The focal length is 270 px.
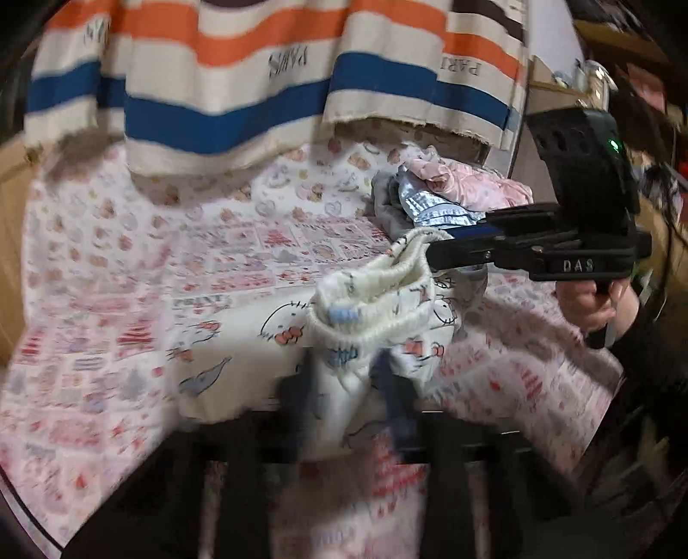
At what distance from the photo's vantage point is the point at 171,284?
0.248 metres

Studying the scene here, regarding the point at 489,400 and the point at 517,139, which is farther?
the point at 517,139

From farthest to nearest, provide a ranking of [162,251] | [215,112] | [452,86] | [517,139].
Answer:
[517,139] → [452,86] → [162,251] → [215,112]

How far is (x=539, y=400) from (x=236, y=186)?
0.510 metres

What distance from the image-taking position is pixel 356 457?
0.140m

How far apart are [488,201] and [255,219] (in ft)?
1.266

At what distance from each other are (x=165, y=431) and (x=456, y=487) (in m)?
0.169

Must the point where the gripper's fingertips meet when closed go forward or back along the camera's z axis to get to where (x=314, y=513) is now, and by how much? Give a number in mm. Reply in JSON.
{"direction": "back", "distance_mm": 24}

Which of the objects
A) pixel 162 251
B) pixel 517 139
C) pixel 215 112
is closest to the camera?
pixel 215 112

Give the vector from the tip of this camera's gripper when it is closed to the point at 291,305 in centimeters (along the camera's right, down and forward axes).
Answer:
(-4.1, -2.1, 7.7)

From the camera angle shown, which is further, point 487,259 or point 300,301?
point 300,301

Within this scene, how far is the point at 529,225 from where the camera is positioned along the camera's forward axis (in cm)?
16.4

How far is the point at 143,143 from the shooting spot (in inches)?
9.20

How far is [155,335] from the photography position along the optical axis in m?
0.187

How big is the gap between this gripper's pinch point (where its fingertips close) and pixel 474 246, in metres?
0.100

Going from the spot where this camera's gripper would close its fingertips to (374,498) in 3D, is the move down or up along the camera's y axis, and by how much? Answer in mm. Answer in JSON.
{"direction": "down", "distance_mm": 90}

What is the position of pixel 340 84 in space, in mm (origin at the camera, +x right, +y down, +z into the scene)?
(-3, -277, 285)

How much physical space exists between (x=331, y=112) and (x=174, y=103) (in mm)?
211

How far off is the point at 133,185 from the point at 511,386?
573mm

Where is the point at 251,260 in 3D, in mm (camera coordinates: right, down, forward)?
(-113, -33, 313)

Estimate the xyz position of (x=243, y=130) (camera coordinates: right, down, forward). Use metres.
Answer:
(-0.131, -0.206, 0.286)

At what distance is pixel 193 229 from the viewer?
362 millimetres

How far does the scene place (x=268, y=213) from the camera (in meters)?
0.444

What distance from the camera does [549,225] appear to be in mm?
154

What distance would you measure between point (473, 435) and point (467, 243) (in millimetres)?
113

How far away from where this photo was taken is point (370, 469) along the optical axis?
0.134 m

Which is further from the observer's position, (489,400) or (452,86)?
(452,86)
